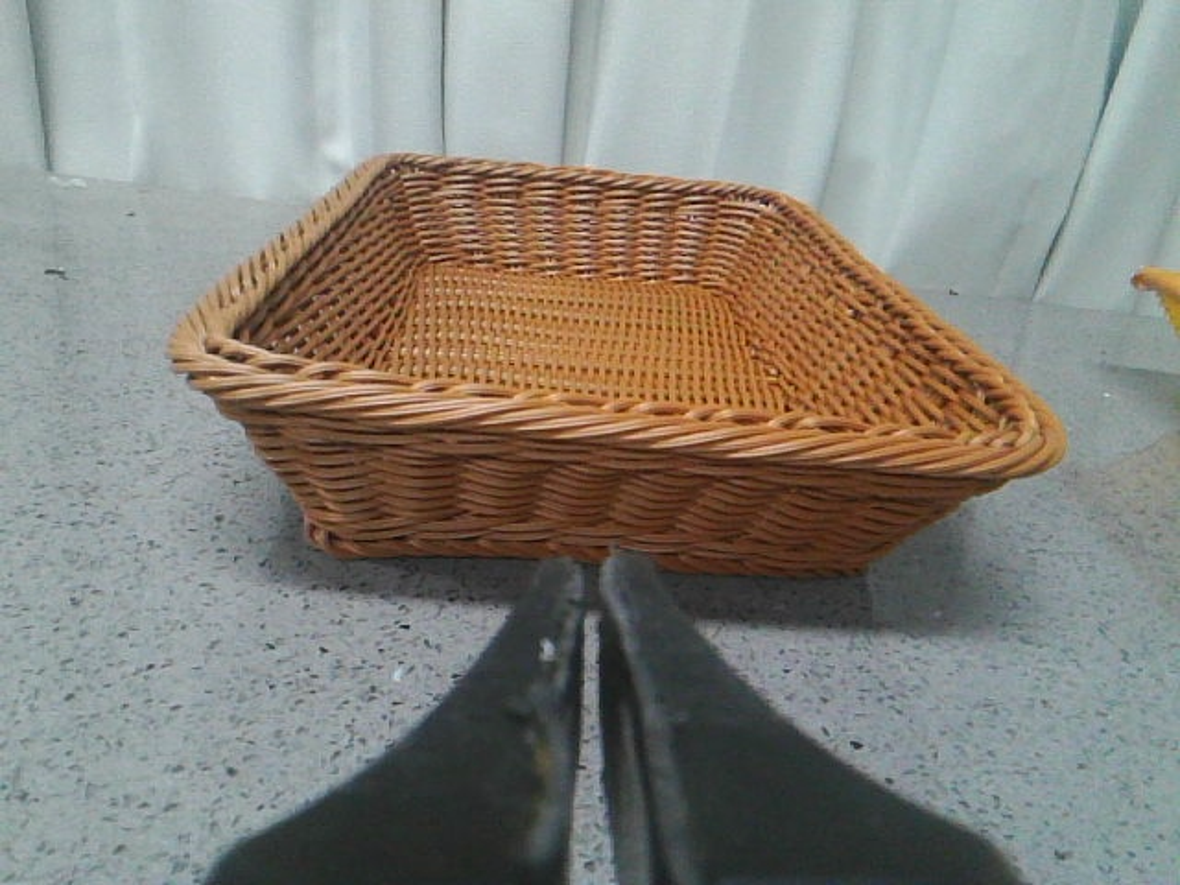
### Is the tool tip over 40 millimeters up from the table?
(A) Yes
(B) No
A

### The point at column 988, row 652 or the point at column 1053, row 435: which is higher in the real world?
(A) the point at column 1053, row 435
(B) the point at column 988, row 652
A

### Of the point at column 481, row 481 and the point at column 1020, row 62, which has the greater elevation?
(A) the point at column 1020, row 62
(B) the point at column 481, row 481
A

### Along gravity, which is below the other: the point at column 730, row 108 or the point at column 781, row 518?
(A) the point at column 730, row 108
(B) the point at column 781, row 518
B

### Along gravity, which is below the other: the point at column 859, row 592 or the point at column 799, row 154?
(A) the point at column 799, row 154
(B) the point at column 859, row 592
B

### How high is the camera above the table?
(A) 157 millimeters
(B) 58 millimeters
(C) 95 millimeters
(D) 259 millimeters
A

